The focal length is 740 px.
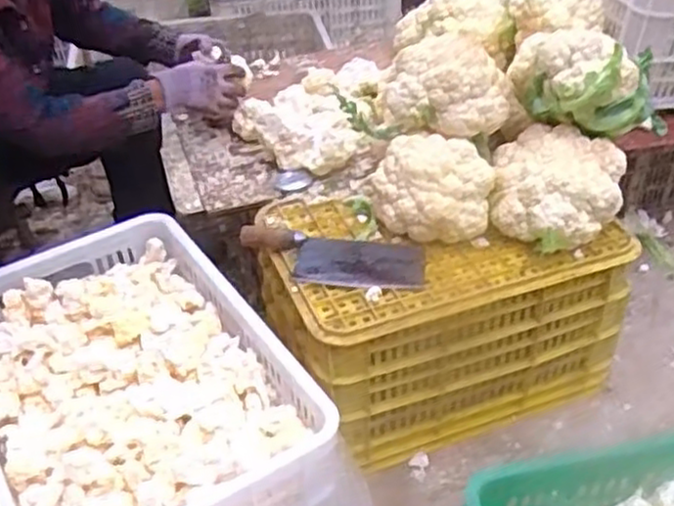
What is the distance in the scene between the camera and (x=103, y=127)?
117.4cm

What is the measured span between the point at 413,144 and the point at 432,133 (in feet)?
0.106

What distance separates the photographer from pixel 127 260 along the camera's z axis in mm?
1145

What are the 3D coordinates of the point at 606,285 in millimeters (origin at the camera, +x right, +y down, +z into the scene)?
(399, 48, 1099)

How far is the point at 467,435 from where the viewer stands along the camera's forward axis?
1.160 metres

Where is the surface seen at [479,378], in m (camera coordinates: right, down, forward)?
(0.212, 0.186, 1.101)

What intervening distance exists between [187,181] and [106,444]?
1.628ft

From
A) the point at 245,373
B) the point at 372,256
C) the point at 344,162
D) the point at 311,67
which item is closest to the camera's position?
the point at 245,373

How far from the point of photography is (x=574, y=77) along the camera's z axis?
105.8cm

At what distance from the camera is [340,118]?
1.243 meters

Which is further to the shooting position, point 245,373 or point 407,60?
point 407,60

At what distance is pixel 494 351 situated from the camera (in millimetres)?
1080

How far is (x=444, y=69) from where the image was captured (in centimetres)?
105.3

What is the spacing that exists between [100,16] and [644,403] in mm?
1169

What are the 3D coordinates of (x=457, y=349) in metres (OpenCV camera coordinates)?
(0.170, 0.137, 1.049)

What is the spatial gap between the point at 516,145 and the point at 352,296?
13.99 inches

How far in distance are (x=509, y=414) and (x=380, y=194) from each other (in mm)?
410

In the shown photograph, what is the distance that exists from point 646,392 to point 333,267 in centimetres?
60.4

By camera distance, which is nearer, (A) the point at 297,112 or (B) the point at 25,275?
(B) the point at 25,275

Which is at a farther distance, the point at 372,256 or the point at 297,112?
the point at 297,112

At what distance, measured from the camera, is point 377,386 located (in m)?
1.025

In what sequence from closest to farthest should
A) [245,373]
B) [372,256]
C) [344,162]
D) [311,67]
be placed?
1. [245,373]
2. [372,256]
3. [344,162]
4. [311,67]

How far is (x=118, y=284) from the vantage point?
1103 mm
